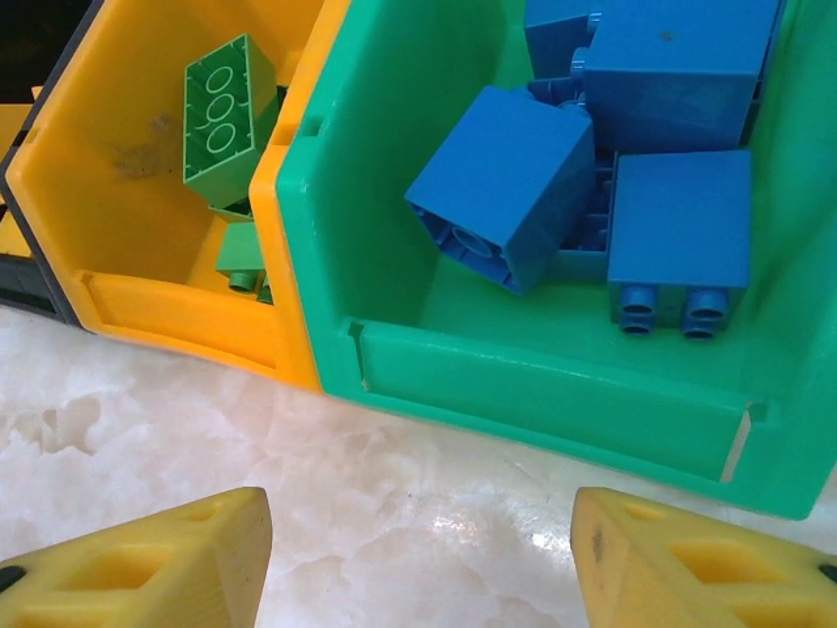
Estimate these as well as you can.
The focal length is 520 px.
What's the distance to the green open-top plastic bin near (x=727, y=419) from the camera position? (Unit: cm) No need to be exact. Write numbers in words.
Ten centimetres.
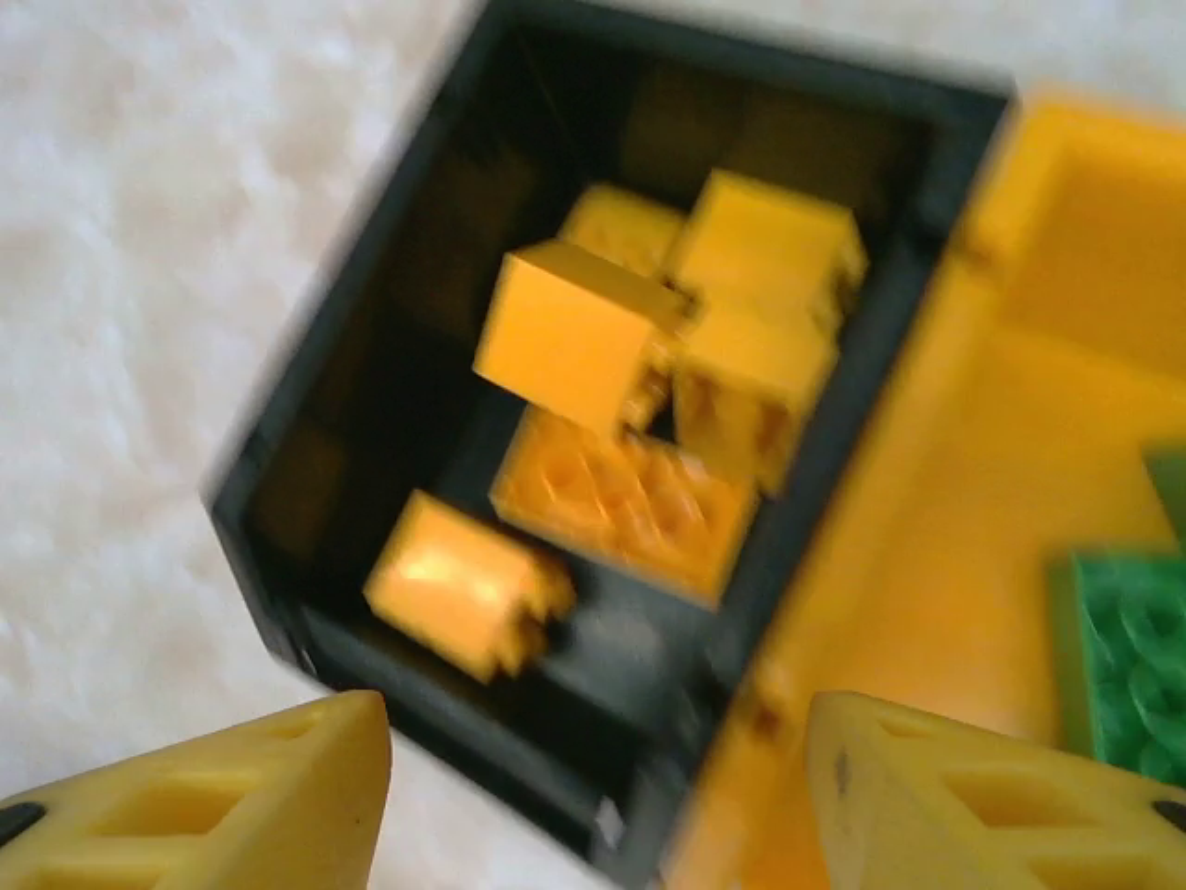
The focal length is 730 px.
What's the distance to the black bin from the camera position? (Unit: cm) No need to be exact. Write numbers in words.
Nineteen centimetres.
